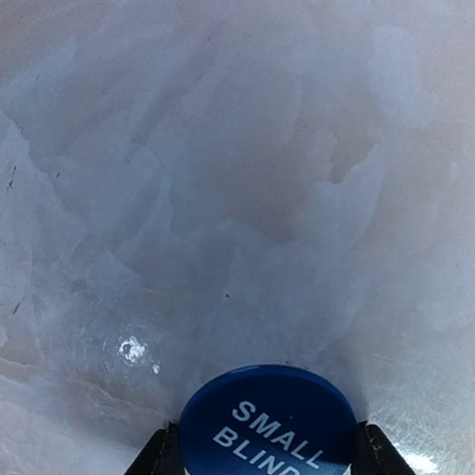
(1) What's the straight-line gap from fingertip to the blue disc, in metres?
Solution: 0.007
